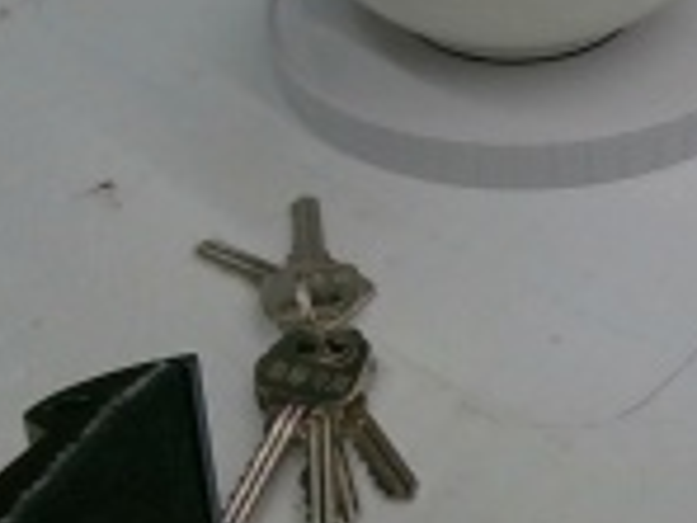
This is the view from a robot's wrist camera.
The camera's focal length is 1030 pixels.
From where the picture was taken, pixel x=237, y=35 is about 36.2 centimeters away.
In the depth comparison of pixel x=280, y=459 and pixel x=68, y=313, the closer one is pixel x=280, y=459.
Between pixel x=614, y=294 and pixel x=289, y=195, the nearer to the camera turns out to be pixel x=614, y=294.
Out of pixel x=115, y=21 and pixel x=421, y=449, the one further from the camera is pixel x=115, y=21.
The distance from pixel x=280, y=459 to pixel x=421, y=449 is 3.0 centimeters.
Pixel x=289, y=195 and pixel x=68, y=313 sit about 6.4 centimeters from each other.
